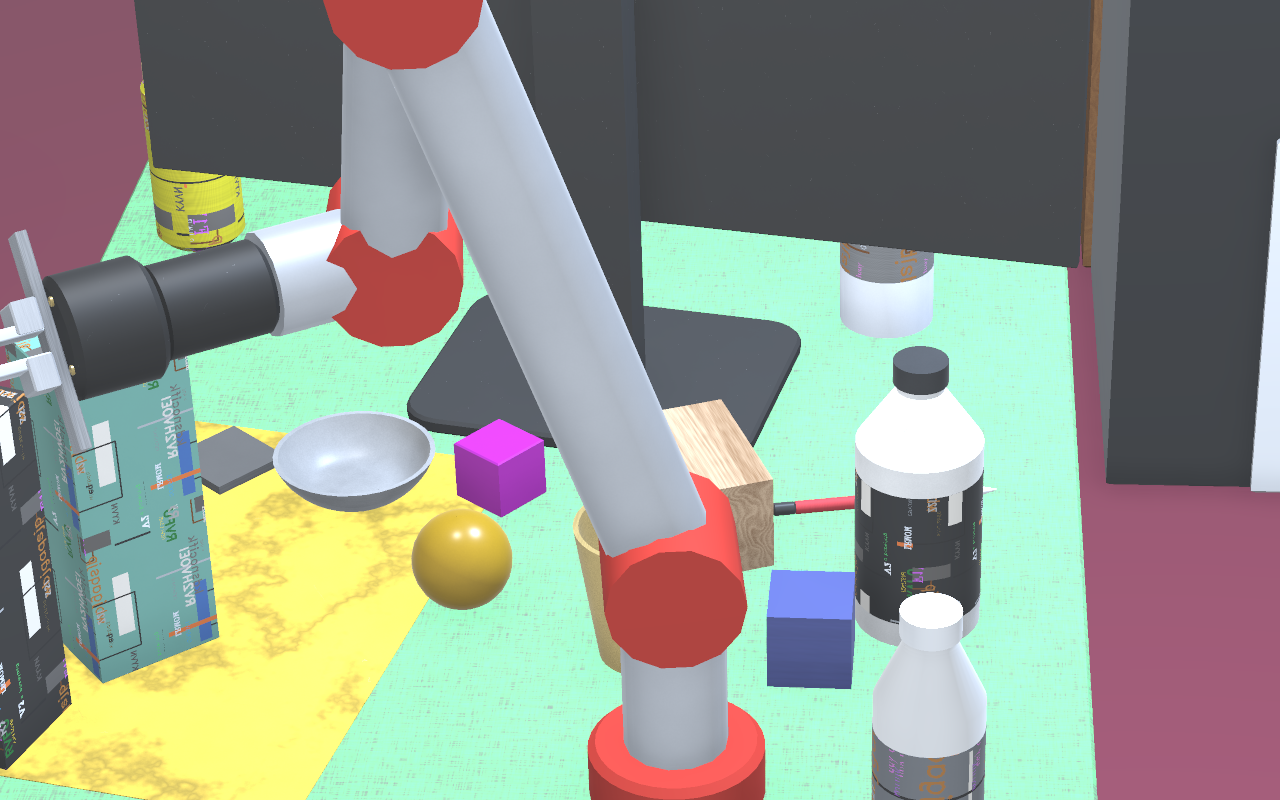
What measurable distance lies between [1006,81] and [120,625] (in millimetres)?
586

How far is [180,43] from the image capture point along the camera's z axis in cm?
202.9

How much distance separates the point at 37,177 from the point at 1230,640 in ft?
5.503

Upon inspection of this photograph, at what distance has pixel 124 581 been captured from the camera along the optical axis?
5.854 ft

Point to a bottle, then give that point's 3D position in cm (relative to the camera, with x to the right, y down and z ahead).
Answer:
[929,710], at (13.7, 14.7, 155.7)

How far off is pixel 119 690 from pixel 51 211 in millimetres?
2266

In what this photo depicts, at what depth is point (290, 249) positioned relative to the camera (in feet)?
5.255

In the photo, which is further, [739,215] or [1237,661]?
[1237,661]

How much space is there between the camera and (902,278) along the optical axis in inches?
82.18

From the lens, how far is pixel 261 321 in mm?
1600

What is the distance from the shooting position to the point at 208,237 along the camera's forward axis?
2.227 metres

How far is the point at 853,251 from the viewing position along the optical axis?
208.8 centimetres

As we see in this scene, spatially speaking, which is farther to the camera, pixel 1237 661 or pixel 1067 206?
pixel 1237 661

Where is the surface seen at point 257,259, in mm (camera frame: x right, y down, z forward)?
(-185, -68, 1597)

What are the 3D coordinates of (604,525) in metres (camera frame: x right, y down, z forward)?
(-0.017, 0.061, 1.599)

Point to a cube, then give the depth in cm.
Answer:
(810, 629), 176.4 cm

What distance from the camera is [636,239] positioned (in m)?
1.994

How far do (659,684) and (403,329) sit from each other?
21.7cm

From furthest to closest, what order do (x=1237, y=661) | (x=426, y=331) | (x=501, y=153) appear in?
(x=1237, y=661) → (x=426, y=331) → (x=501, y=153)
